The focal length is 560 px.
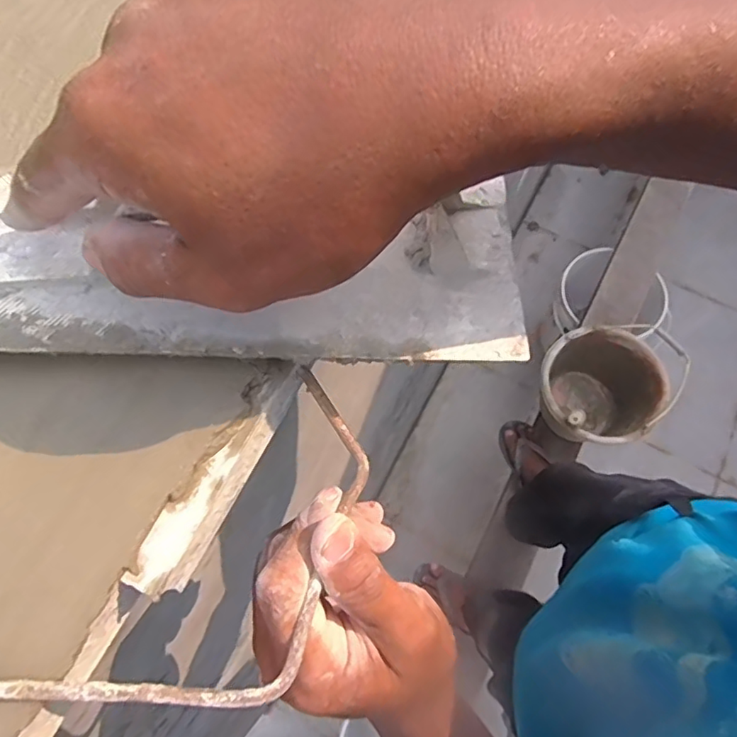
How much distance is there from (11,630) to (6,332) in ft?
0.325

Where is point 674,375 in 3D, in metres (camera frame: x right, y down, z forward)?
(0.641, 0.014, 1.166)

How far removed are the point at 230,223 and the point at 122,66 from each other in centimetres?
4.1

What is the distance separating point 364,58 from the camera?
111 mm

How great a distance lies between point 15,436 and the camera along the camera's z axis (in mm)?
199

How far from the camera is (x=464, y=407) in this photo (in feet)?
5.587

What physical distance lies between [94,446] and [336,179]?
0.140 m

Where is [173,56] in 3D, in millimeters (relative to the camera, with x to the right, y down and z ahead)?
(-42, -67, 119)

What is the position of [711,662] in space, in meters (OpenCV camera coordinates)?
(0.152, 0.130, 0.246)

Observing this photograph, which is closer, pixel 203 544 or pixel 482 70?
pixel 482 70

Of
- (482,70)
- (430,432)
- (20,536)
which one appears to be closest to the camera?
(482,70)

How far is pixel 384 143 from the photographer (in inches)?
4.51

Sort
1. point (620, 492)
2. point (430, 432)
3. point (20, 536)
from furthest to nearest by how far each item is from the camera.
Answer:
point (430, 432), point (620, 492), point (20, 536)

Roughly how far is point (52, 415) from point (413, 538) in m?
1.498

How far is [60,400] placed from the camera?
0.197 meters

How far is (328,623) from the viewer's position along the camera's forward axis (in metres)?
0.205

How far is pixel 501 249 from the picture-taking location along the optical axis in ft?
0.694

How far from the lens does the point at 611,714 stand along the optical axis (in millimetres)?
285

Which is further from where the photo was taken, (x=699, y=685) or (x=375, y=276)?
(x=699, y=685)

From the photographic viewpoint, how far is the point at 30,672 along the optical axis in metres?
0.173

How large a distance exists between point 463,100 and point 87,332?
0.495ft

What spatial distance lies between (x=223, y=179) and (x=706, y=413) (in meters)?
1.867
